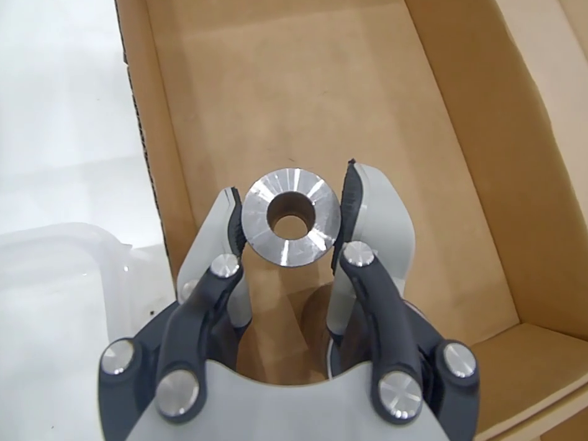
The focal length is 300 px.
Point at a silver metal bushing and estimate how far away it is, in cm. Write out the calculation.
Position in the image: (283, 193)
Edges: (287, 169), (295, 266)
Size in the image = √((295 − 287)² + (266 − 169)²) = 97 px
True size ≈ 3.7 cm
Depth = focal length × true size / size in the image = 300 × 3.7 / 97 = 11.4 cm
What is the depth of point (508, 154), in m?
0.19
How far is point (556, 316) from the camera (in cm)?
17.7
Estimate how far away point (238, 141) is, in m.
0.20
